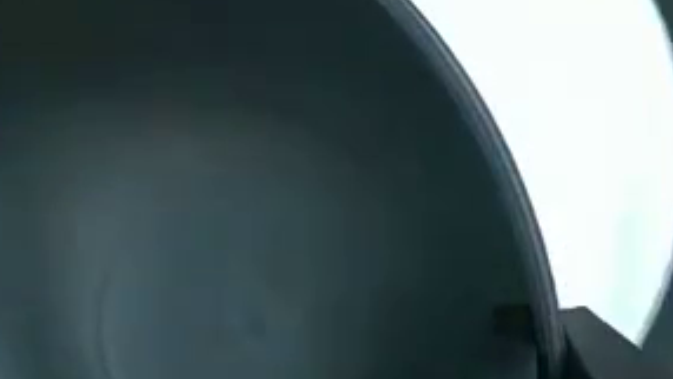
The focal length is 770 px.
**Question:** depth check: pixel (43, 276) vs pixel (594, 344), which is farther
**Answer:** Pixel (43, 276).

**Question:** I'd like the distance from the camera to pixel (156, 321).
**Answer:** About 157 millimeters.

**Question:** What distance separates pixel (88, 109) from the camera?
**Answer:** About 149 millimeters.

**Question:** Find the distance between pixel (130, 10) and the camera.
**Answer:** About 135 millimeters.

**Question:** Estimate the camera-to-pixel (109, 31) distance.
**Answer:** About 139 millimeters.

